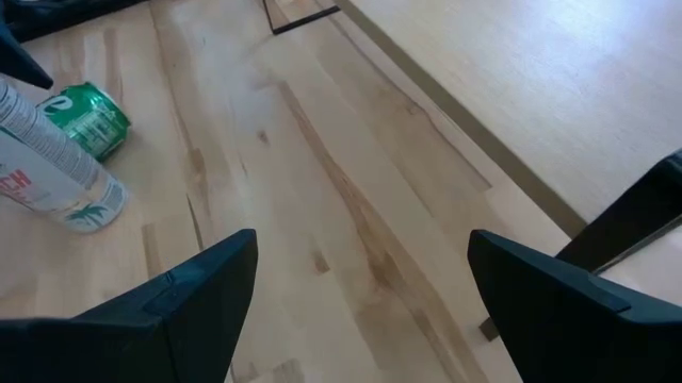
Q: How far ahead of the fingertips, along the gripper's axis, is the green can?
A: 0.221 metres
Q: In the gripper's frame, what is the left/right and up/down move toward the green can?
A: 0.243 metres left and 0.015 metres up
